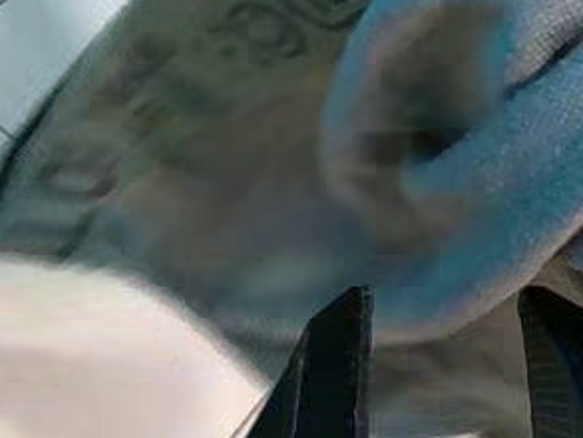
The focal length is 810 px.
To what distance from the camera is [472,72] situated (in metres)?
0.091

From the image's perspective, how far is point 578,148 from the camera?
0.080 meters

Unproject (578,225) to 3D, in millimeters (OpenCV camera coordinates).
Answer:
(30, 1, 83)

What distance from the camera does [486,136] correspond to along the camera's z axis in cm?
8.7

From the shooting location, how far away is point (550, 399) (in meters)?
0.092

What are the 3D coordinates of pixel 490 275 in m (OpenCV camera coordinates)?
(0.023, 0.007, 0.092)

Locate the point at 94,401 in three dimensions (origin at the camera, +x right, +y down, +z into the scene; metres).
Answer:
(-0.181, 0.169, 0.771)

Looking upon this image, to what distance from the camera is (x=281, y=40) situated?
0.150 m

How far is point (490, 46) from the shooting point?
8.6 cm

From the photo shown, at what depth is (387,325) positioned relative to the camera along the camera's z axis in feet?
0.388

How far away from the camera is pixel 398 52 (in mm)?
97

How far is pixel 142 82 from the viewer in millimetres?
164
